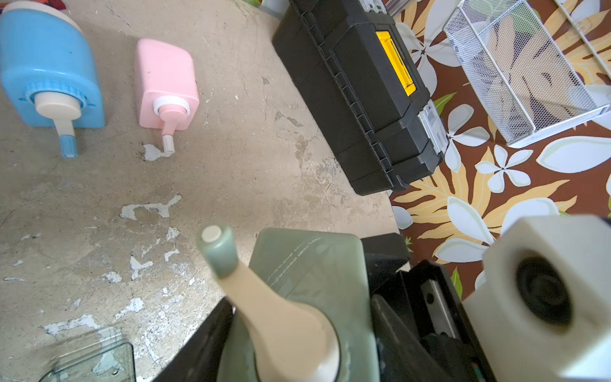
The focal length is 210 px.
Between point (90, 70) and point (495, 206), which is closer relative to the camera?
point (90, 70)

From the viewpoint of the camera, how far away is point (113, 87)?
26.0 cm

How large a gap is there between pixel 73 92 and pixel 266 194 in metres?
0.237

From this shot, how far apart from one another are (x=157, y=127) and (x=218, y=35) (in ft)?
0.710

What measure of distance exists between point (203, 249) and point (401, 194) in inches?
26.85

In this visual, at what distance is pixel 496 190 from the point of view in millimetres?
492

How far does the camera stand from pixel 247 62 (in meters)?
0.410

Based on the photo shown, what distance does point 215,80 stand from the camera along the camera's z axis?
1.168 feet

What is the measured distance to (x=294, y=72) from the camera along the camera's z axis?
466 mm

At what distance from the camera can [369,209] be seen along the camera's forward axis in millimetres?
536

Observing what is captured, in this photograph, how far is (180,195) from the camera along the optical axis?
275 mm

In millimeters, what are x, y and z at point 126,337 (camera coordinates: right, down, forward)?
(-174, 139, 211)

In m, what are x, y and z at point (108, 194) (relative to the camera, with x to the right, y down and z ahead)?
(-0.210, 0.007, 0.231)

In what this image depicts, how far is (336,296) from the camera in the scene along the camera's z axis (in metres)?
0.092

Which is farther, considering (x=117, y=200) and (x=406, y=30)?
(x=406, y=30)

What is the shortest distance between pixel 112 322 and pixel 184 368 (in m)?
0.224

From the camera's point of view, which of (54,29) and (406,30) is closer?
(54,29)
